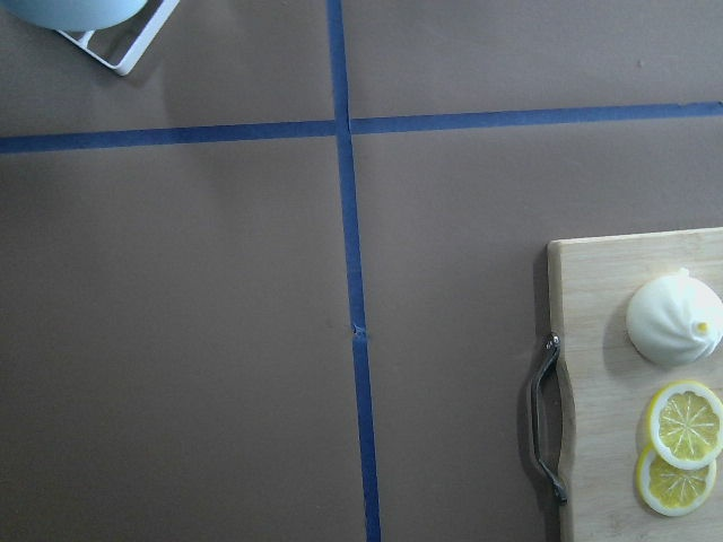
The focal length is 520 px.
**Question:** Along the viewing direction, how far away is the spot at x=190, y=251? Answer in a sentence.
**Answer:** It's roughly 33.5 cm from the lens.

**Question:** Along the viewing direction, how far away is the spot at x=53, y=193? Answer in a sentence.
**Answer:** It's roughly 32.4 cm from the lens.

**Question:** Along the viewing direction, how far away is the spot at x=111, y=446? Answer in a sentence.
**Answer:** It's roughly 33.6 cm from the lens.

